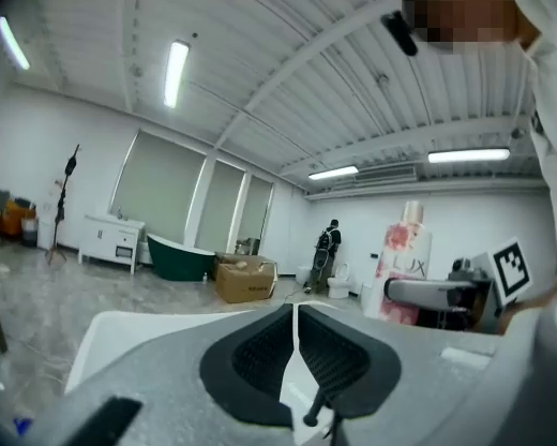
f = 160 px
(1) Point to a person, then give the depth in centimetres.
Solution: column 327, row 247, 371 centimetres
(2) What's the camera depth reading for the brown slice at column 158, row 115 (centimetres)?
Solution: I can't see the brown slice here.
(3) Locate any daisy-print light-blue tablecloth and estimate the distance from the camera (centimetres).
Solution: This photo doesn't show any daisy-print light-blue tablecloth.
